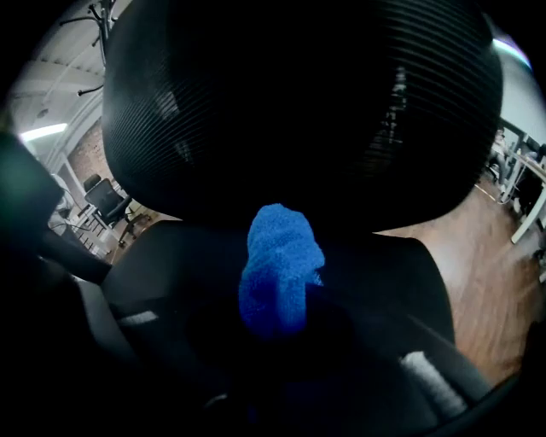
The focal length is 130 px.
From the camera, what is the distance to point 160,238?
0.193 m
